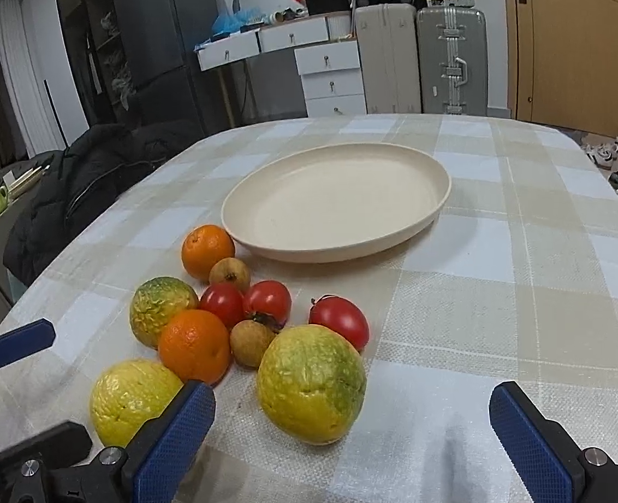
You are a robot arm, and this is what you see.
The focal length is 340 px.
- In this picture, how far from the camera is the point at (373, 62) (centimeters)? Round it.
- 162 cm
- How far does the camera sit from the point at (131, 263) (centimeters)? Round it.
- 32 cm
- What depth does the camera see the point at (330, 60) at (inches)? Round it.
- 67 in
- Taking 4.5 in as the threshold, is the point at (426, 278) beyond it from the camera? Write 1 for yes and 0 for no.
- 1
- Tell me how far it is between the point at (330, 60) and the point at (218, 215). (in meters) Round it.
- 1.71 m
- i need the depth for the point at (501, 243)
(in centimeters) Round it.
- 23 cm
